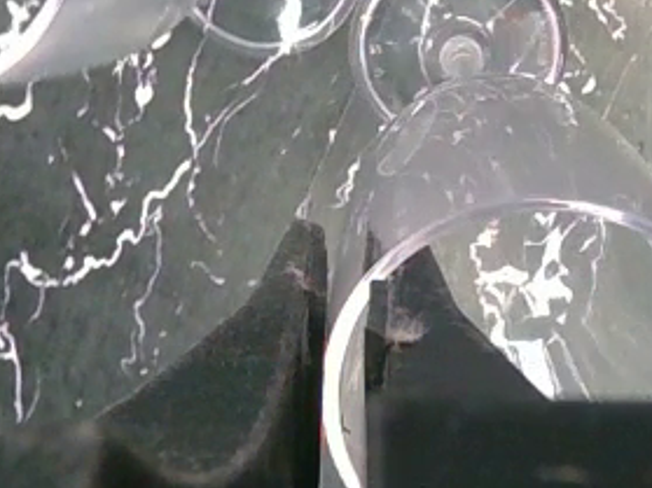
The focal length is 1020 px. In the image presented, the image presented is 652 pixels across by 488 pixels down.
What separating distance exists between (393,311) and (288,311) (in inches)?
0.44

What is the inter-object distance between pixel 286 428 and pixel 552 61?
274 millimetres

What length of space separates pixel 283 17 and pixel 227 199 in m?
0.068

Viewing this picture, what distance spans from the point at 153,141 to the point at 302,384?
0.945 feet

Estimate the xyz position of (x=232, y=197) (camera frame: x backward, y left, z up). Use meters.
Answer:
(-0.366, 0.033, 0.017)

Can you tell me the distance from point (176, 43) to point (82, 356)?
123 mm

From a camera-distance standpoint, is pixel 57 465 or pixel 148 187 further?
pixel 148 187

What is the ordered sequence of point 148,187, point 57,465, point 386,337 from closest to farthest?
point 57,465 → point 386,337 → point 148,187

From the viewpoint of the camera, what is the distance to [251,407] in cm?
8.4

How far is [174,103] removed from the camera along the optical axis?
0.362 m

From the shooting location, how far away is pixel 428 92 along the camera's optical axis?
341mm

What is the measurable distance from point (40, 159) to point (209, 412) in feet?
1.024

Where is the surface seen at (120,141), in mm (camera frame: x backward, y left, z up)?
(-369, 73, 37)

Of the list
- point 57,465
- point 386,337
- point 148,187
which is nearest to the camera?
point 57,465

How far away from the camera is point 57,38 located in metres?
0.150

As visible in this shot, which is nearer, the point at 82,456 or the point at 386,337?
the point at 82,456

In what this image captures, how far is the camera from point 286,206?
1.191 feet

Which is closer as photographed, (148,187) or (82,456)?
(82,456)

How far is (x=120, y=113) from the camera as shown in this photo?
36.6 centimetres

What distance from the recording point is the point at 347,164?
13.97 inches

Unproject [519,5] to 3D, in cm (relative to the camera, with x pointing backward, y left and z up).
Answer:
(-32.8, -6.5, 7.9)

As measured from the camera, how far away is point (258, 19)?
13.69 inches

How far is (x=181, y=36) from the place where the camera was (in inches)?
13.97
